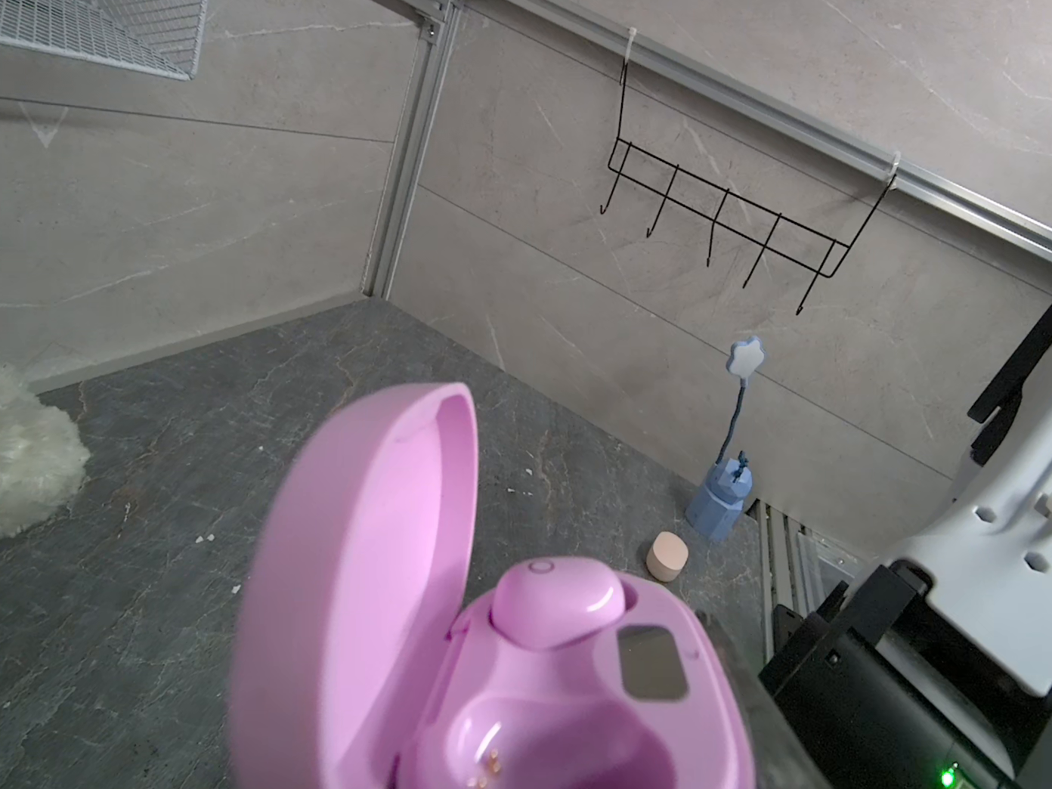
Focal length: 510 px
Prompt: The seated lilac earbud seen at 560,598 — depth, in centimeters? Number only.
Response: 8

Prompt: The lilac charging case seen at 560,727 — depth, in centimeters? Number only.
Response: 6

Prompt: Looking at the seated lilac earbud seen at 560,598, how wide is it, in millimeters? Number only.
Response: 13

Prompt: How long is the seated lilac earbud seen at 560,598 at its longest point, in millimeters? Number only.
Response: 21

